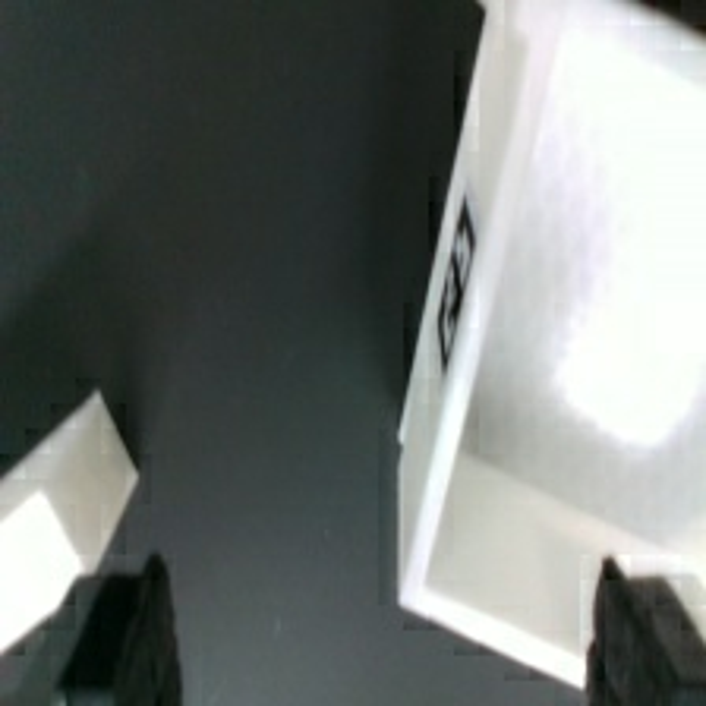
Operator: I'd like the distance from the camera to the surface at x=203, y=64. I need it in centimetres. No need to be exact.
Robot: 14
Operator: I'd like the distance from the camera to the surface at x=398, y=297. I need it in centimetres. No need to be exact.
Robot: 15
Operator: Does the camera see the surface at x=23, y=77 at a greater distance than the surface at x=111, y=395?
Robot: No.
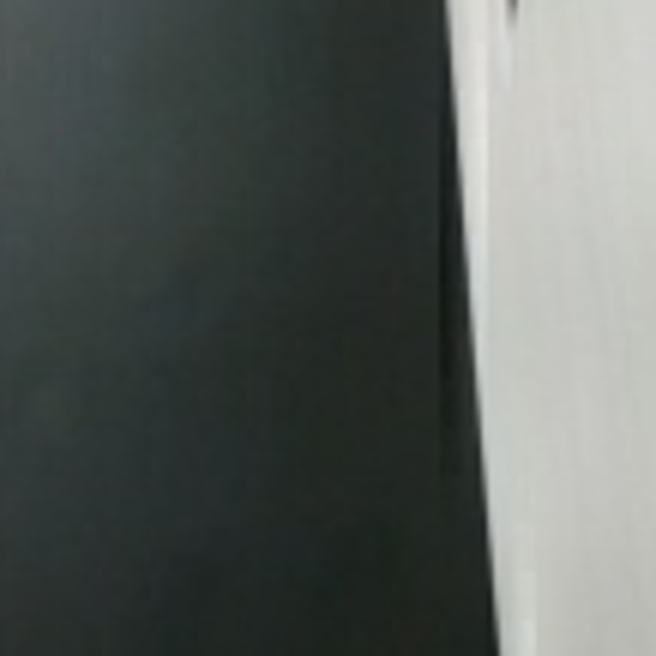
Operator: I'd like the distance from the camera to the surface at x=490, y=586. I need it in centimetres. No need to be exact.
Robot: 14
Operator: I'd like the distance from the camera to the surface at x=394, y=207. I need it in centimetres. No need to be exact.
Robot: 16
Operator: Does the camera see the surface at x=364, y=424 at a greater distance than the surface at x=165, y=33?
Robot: No.
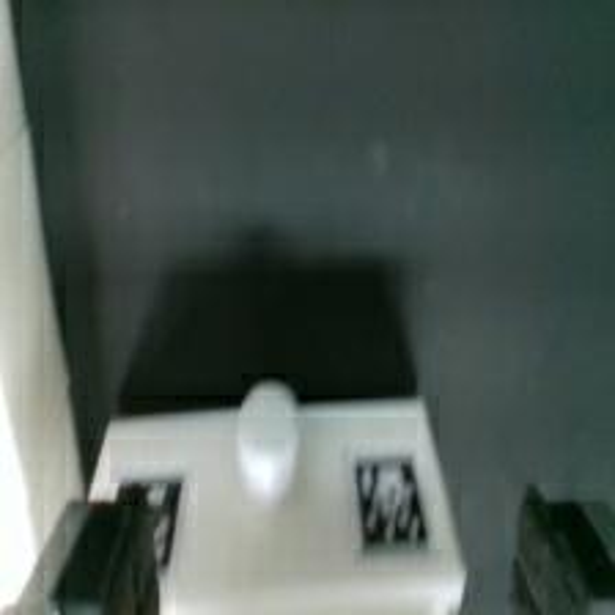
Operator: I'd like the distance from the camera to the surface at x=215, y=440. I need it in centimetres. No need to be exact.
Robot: 14
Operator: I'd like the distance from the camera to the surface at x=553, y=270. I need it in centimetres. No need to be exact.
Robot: 15
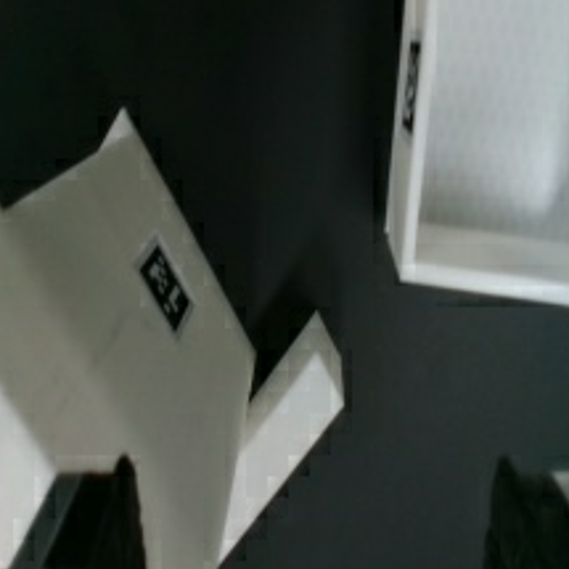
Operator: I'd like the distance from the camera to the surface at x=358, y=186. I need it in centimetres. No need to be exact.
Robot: 21
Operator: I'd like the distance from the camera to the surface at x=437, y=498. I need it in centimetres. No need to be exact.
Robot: 24
